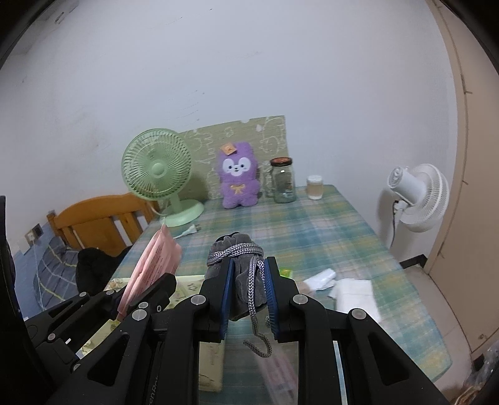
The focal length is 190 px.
[request] Compute the position of the purple plush relative to the camera in centimeters. Axis convention: x right, y down, z forward.
[reply] (-3.7, -15.1, 61.4)
[request] Estimate the offset from the camera to the grey drawstring pouch in centimeters, expressed along x right, y down, z forward.
[reply] (-0.5, 6.0, 11.0)
